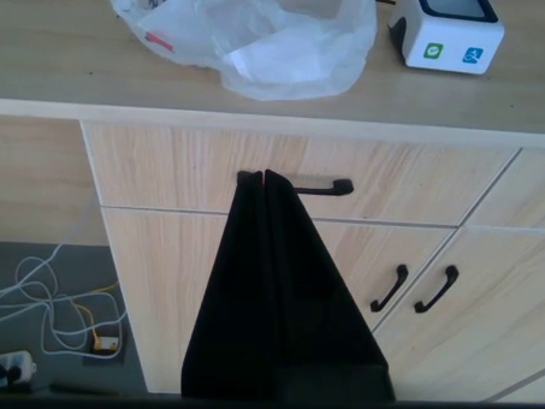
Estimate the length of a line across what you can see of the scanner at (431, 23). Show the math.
Actual size ≈ 12.1 cm
Edge pixels: (392, 19), (504, 32)
Size in pixels = √((504 - 392)² + (32 - 19)²) = 113 px
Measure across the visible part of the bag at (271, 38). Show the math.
Actual size ≈ 22.2 cm
Edge pixels: (138, 38), (374, 38)
Size in pixels = 374 - 138 = 236 px
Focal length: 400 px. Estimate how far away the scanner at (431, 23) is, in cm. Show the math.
Distance from the camera = focal length × actual size / size in pixels = 400 × 12.1 / 113 = 42.8 cm
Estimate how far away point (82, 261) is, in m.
1.278
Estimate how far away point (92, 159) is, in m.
0.417
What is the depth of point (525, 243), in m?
0.531
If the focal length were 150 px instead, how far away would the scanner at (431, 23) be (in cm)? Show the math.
Distance from the camera = focal length × actual size / size in pixels = 150 × 12.1 / 113 = 16.1 cm
